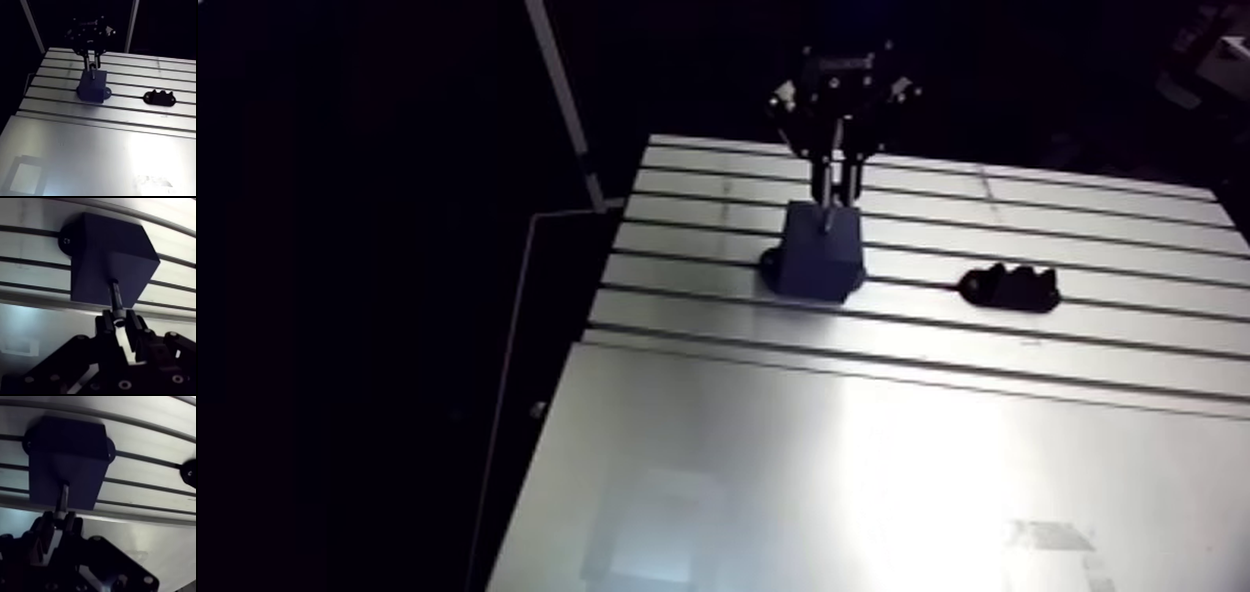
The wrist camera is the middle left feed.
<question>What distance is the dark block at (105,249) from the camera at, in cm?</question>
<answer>17.3</answer>
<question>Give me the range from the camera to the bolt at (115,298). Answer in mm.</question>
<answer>184</answer>
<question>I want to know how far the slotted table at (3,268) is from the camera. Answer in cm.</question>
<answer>26.2</answer>
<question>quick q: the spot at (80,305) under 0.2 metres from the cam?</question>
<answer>no</answer>
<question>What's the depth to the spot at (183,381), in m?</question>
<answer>0.081</answer>
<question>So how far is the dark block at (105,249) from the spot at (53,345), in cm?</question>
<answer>30.1</answer>
